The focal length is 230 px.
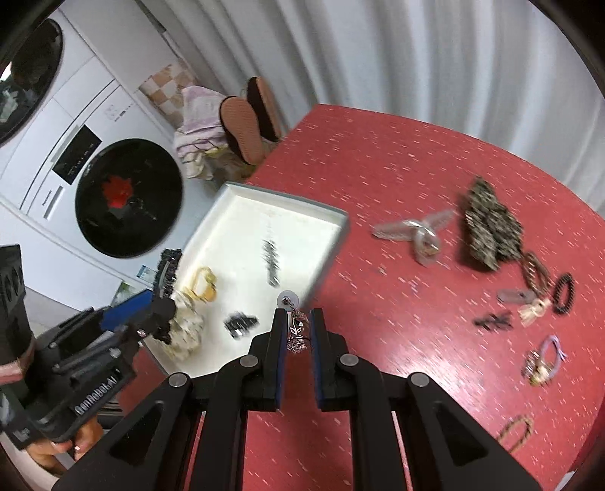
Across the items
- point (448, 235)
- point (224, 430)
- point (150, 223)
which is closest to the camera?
point (224, 430)

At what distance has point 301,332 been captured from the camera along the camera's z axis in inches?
5.11

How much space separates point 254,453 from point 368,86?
2.693ft

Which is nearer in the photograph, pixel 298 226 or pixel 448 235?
pixel 448 235

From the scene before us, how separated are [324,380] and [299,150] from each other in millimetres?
390

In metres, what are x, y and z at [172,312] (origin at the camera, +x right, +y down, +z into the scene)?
(-0.098, 0.043, 0.163)

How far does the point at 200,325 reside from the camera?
0.936ft

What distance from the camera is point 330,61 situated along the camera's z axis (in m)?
0.446

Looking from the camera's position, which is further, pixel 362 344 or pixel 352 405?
pixel 362 344

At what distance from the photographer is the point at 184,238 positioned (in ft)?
3.412

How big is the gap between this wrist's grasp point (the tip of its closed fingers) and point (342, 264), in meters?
0.154

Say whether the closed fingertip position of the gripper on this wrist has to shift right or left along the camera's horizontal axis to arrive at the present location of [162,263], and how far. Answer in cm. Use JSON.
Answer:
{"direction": "left", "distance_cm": 11.6}

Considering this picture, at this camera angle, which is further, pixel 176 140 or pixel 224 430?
pixel 176 140

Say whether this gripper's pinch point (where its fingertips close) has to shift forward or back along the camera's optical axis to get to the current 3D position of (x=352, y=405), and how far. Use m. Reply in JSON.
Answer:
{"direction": "back", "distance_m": 0.069}

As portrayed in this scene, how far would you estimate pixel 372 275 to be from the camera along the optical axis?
254 mm

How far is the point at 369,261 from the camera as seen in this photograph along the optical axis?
26.1 centimetres

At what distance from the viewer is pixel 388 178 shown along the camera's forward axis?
0.984 ft

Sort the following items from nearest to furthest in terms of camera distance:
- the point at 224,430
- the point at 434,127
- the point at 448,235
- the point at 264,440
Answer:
the point at 224,430 → the point at 264,440 → the point at 448,235 → the point at 434,127

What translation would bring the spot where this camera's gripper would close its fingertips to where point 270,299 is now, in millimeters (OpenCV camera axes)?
(-32, 13, 147)

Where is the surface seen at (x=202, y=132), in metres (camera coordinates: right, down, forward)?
(-0.303, -0.408, 0.630)

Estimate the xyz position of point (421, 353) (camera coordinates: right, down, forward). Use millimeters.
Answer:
(129, 98, 200)

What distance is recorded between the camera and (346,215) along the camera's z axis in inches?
10.03

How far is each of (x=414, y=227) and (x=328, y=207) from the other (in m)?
0.104

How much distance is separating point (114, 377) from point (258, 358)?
9.0 centimetres

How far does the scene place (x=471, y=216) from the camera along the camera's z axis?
0.698 feet

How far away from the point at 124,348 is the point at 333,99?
777mm

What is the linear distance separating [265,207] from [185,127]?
54.6 cm
